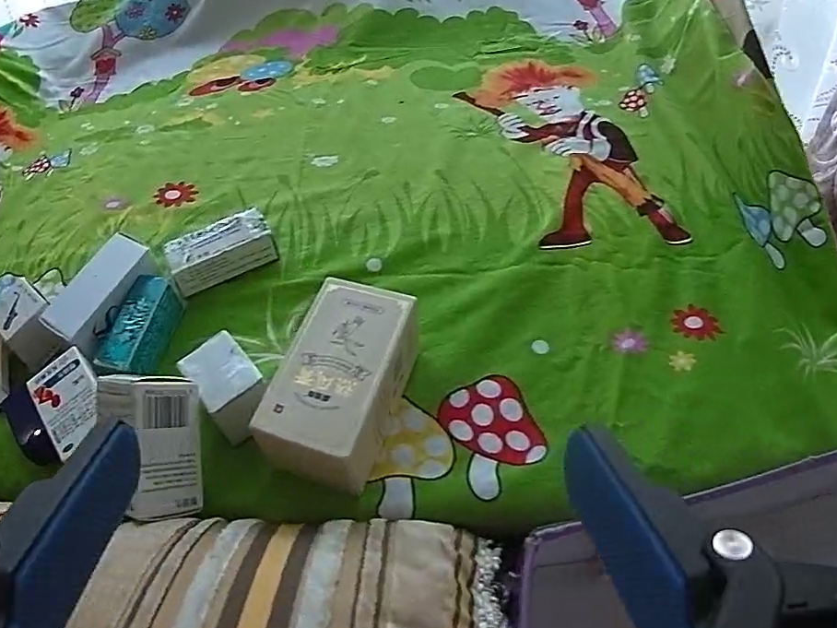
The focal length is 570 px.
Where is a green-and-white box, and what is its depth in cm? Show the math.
Position in the image: (219, 248)
Edge pixels: (168, 273), (271, 231)
Span in pixels = √((271 - 168)² + (273 - 231)²) = 111 px
True span ≈ 7.5 cm
Depth = focal length × true span / span in pixels = 570 × 7.5 / 111 = 38.5 cm
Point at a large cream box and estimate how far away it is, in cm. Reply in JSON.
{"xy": [335, 383], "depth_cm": 26.4}
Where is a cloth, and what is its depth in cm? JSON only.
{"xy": [437, 171], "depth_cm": 43.1}
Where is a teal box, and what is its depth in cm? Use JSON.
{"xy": [132, 323], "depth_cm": 32.7}
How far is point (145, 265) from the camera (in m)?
0.356
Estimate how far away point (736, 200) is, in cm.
35.3
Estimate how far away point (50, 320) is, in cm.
32.2
